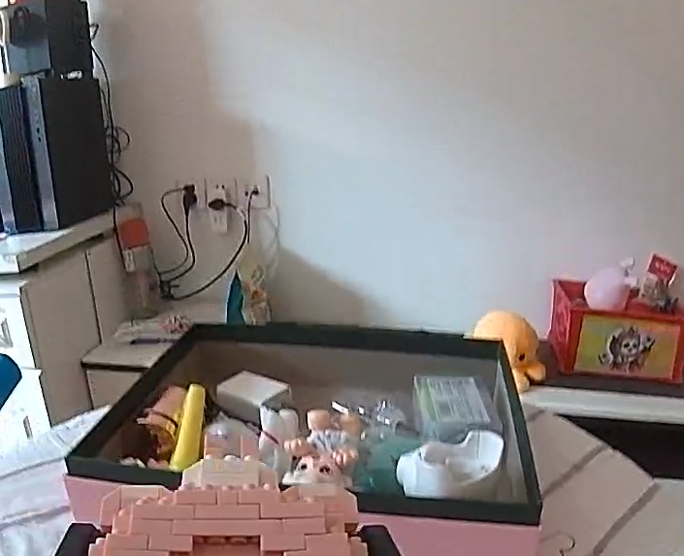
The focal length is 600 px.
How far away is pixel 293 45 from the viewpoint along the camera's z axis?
142.3cm

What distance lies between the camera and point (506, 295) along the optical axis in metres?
1.503

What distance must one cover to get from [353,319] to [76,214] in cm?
75.5

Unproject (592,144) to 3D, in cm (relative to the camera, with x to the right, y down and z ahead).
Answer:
(62.8, -34.9, 137.8)

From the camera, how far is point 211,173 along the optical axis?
1.534m

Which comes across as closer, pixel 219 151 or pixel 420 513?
pixel 420 513

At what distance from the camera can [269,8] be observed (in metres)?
1.408

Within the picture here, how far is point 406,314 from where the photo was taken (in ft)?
5.103

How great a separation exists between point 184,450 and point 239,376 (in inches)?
5.89

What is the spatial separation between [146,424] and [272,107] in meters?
1.213

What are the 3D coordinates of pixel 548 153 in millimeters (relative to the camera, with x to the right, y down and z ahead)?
(515, -317, 1402)

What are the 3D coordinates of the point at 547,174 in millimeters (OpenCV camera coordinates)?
(513, -269, 1415)

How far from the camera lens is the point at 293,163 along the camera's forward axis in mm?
1502

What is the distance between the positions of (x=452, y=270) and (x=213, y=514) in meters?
1.447

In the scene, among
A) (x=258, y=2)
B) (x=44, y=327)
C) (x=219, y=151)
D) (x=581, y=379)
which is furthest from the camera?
(x=219, y=151)

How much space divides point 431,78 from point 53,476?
4.188ft

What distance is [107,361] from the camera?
1.287 m

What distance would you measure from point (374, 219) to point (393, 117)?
0.261 meters

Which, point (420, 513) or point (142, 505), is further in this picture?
point (420, 513)

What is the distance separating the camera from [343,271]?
1.552m

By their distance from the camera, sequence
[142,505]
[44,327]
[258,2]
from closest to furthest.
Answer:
[142,505] → [44,327] → [258,2]

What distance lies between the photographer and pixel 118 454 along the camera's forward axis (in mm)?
367

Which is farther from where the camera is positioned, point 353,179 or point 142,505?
point 353,179
